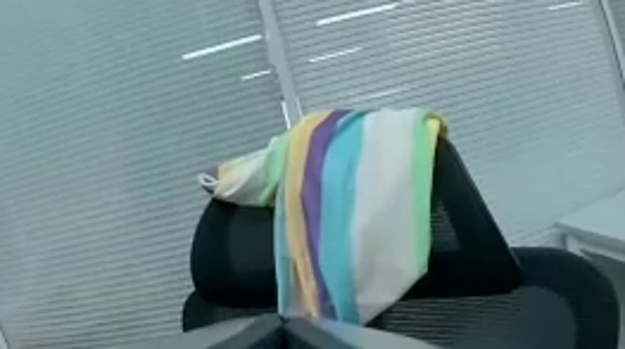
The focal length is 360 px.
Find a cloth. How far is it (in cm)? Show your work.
Pixel: (348, 181)
Edge pixels: (304, 120), (402, 294)
Size in pixels = √((402 - 304)² + (294 - 120)²) = 200 px
Actual size ≈ 18.8 cm
Depth = focal length · actual size / size in pixels = 360 · 18.8 / 200 = 33.8 cm
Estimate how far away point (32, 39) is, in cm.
86.7
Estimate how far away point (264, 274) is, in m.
0.399
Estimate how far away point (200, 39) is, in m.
0.884
